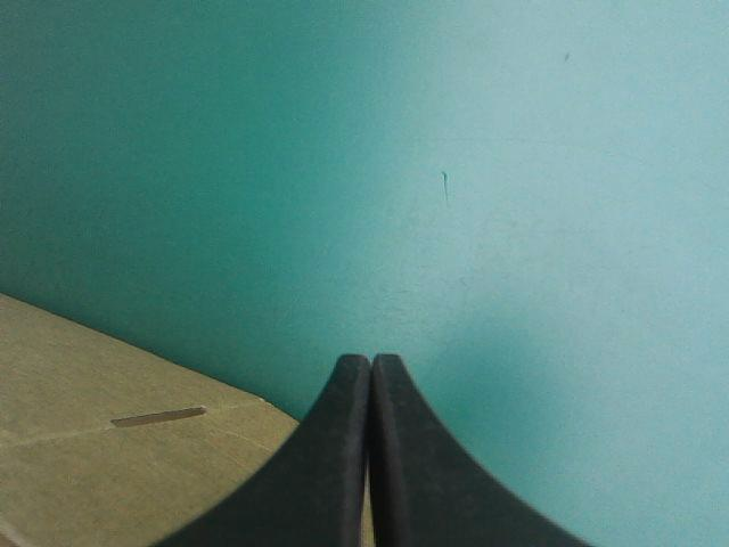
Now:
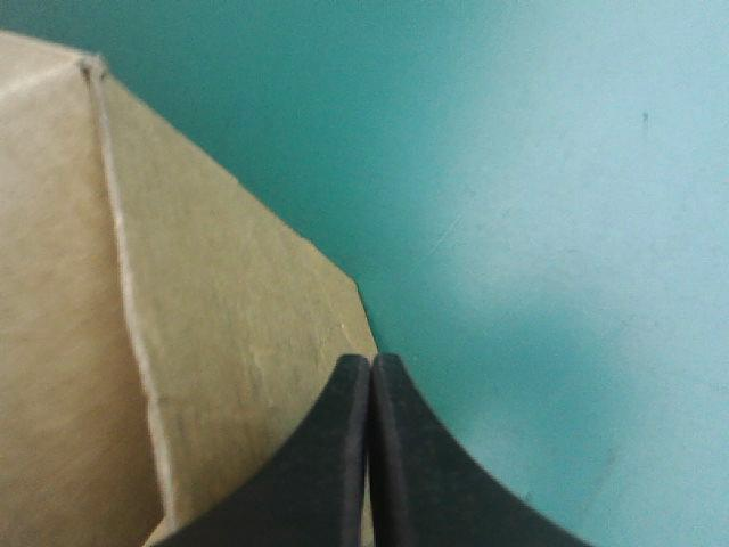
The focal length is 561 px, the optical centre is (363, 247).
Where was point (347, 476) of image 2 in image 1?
on the gripper
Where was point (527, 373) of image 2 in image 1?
hidden
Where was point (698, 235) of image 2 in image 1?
[494, 267]
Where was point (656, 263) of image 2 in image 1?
[467, 293]
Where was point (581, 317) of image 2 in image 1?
[417, 344]
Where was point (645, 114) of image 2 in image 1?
[444, 176]
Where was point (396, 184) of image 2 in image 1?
[259, 252]
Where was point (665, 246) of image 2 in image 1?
[471, 279]
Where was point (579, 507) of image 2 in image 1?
hidden
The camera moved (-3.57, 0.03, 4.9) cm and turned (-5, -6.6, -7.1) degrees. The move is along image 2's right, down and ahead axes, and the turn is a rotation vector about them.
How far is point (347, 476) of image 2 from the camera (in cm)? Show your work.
Same point in image 1: it moves with the camera, so can't triangulate
Depth ~ 7.5 cm
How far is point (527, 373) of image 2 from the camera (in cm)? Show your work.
Same point in image 1: hidden, so can't triangulate
Depth ~ 24.4 cm
